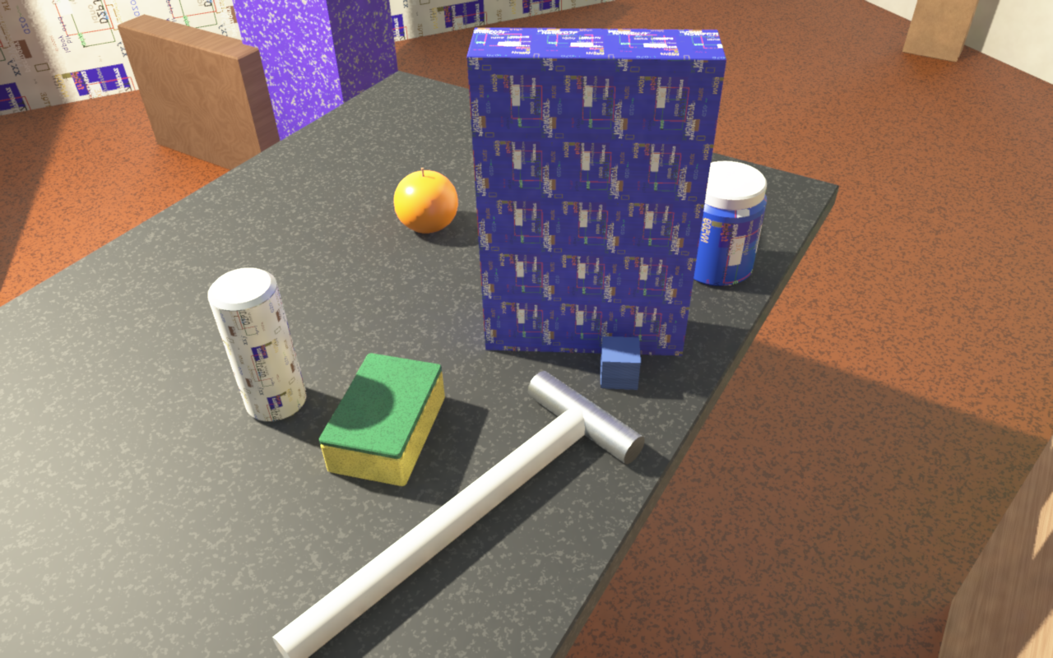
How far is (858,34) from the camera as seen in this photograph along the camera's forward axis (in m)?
3.069

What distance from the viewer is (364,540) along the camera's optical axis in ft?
2.061

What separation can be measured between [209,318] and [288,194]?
0.235 metres

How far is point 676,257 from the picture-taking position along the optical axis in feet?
2.308

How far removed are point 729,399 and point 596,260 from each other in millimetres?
1036

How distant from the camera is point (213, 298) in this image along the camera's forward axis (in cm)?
64.1

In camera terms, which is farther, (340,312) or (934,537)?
(934,537)

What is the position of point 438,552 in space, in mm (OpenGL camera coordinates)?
(-65, -165, -610)

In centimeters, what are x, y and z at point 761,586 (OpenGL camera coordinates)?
(38.4, -42.0, -134.7)

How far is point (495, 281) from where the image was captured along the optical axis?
733 millimetres

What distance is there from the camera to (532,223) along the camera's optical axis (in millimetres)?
690

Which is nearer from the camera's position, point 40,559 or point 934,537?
point 40,559

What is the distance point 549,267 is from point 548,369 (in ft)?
0.339

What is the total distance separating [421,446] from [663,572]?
806 millimetres

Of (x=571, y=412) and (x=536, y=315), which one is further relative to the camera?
(x=536, y=315)

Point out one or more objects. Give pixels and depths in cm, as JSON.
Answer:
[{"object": "can", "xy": [258, 343], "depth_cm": 65.9}, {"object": "box", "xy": [591, 182], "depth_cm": 66.0}]

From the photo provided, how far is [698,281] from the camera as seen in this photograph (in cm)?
86.2

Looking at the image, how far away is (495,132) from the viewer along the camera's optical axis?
0.636 meters
